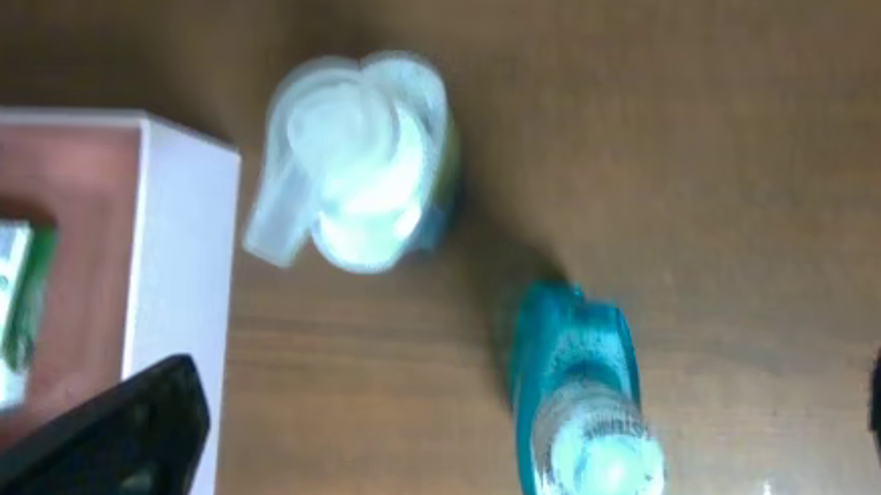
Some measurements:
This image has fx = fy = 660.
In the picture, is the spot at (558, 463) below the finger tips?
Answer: yes
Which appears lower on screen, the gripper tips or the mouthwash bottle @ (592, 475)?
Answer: the mouthwash bottle @ (592, 475)
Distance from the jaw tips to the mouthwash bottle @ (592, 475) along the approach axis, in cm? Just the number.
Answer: 3.9
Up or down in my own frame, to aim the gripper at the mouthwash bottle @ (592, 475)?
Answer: down
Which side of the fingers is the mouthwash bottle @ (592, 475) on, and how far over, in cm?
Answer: right by 1.9
